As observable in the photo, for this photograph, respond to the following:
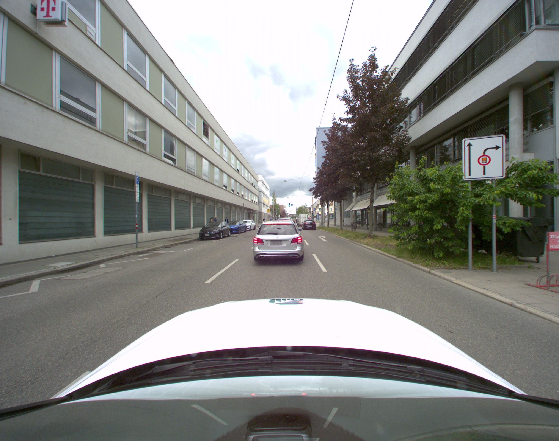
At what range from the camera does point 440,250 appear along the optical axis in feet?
22.3

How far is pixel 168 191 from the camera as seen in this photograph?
681 inches

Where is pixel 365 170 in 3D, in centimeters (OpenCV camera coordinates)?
(535, -315, 1364)

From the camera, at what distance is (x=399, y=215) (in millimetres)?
8072

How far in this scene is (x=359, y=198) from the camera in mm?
31306

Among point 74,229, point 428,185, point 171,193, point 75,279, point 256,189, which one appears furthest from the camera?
point 256,189

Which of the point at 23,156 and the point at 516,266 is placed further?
the point at 23,156

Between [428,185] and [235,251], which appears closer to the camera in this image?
[428,185]

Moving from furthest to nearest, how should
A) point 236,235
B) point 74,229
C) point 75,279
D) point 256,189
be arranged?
point 256,189
point 236,235
point 74,229
point 75,279

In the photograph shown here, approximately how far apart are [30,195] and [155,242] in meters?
6.64

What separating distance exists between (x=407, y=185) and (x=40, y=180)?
46.5 ft

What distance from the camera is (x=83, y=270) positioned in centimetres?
694

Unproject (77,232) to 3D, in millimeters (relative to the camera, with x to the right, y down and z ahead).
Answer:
(-9627, 603, 9759)

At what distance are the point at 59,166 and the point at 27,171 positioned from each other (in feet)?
6.62

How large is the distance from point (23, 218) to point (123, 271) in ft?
16.5

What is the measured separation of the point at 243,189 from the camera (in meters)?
41.0

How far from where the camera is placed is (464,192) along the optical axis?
571 centimetres

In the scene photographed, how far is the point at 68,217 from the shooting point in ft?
30.9

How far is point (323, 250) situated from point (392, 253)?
2908mm

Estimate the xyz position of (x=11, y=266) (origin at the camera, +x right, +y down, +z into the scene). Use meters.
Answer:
(-8.99, 1.53, 6.91)

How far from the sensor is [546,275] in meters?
4.58

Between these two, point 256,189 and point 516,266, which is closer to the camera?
point 516,266

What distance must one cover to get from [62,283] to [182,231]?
14.2 meters
